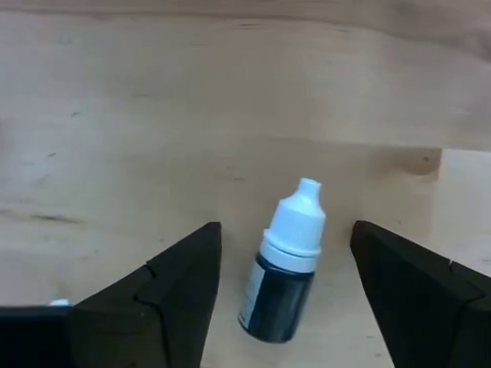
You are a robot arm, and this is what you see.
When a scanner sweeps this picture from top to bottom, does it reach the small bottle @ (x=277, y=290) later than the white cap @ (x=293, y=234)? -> Yes.
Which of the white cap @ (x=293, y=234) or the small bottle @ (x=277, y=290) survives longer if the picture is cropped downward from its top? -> The small bottle.
